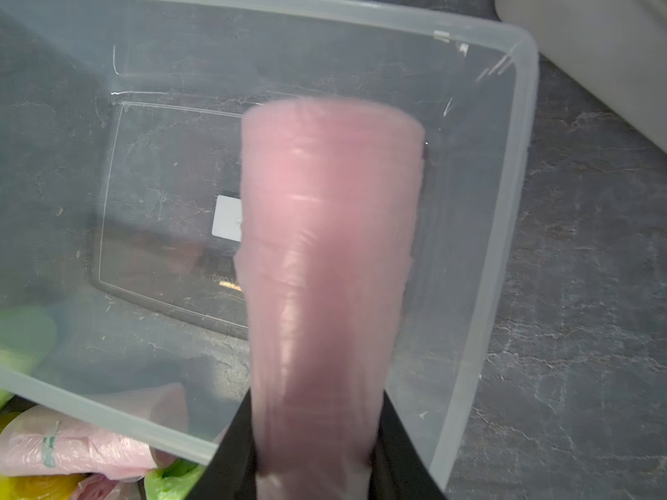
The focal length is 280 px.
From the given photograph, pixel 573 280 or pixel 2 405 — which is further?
pixel 2 405

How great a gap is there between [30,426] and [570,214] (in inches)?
16.52

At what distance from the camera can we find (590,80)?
185 mm

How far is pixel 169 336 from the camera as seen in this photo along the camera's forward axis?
23.0 cm

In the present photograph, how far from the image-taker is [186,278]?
226mm

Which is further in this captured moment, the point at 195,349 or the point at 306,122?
the point at 195,349

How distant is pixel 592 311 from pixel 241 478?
241 mm

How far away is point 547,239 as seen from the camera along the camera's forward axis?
203 millimetres

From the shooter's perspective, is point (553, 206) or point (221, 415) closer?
point (553, 206)

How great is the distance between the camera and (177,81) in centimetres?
21.6

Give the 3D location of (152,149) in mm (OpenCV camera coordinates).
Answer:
(-152, -78, 221)

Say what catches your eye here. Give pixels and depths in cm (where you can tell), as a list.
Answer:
- roll (330,225): 5.8 cm
- box (48,400)

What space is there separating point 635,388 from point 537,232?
114 millimetres

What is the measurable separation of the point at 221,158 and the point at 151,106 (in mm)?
75

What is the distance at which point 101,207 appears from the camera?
9.01 inches

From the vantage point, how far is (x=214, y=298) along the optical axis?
225mm

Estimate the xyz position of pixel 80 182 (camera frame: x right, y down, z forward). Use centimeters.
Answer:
(-22.4, -5.5, 22.9)

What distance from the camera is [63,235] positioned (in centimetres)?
23.4
